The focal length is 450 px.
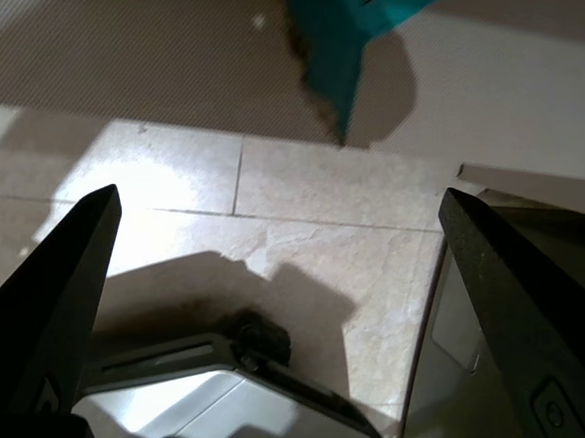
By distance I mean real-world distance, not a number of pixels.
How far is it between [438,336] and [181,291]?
0.427m

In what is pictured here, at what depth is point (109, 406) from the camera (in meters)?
0.442

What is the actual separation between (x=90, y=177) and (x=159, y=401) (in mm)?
329

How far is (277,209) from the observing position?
27.55 inches

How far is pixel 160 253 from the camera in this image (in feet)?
2.198

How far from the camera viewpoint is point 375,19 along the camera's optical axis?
0.208 metres

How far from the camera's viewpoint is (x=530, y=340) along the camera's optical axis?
86 mm

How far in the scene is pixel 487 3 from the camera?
0.235 meters

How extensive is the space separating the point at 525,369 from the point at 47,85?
19.6 centimetres

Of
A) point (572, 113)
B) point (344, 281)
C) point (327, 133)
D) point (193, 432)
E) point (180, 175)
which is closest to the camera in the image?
point (327, 133)

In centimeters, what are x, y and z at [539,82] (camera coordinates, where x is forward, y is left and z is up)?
(25.6, -13.1, 7.3)

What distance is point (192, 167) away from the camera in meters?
0.646

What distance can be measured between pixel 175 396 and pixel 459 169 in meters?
0.572

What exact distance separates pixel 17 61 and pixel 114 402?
1.224ft

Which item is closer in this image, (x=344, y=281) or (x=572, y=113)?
(x=572, y=113)

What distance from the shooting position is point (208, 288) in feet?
2.318

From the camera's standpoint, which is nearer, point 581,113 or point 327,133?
point 327,133

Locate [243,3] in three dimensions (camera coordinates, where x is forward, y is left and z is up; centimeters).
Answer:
(19.9, 2.2, 9.6)

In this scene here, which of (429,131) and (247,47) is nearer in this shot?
(247,47)

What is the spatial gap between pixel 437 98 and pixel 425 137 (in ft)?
0.067

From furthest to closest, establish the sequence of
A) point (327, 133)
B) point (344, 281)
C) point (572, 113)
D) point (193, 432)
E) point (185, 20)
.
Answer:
point (344, 281)
point (193, 432)
point (572, 113)
point (327, 133)
point (185, 20)

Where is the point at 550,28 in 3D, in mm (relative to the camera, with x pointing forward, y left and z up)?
(249, -133, 99)

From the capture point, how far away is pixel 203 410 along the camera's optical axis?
46.3 cm
